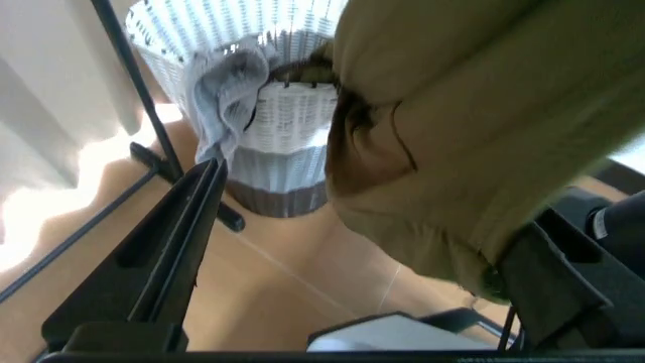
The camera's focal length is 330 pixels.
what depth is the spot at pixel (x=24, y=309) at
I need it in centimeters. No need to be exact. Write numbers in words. sixty-seven centimetres
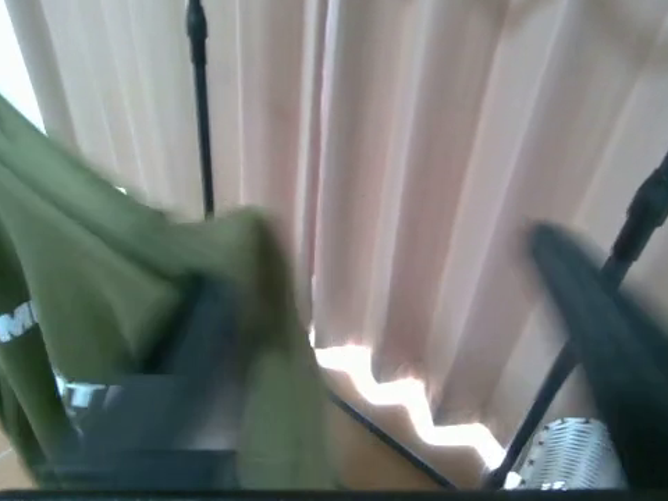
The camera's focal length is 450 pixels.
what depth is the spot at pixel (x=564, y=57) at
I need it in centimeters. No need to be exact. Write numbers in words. fifty-eight centimetres
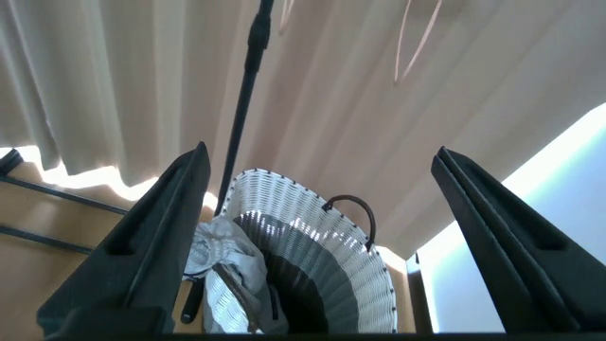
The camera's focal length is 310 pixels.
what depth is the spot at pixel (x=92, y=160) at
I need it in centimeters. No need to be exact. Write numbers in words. one hundred centimetres
